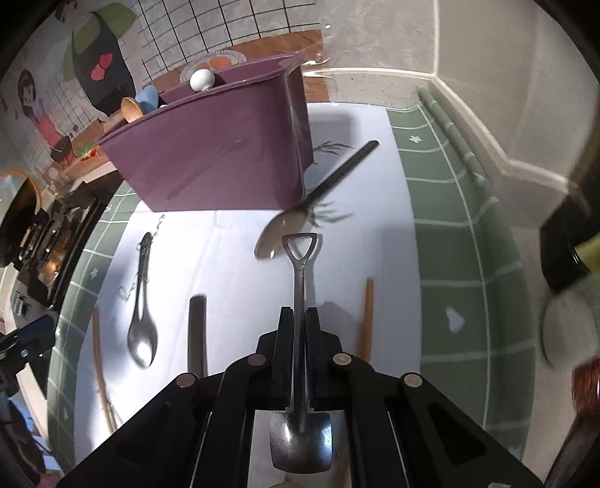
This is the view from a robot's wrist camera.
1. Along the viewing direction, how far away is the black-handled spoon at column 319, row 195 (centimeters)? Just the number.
18.2
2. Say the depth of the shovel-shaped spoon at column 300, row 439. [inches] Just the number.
3.8
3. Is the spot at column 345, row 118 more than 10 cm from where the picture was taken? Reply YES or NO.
YES
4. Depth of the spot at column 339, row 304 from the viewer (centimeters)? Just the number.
13.6
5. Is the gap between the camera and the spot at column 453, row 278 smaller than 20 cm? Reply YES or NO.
YES
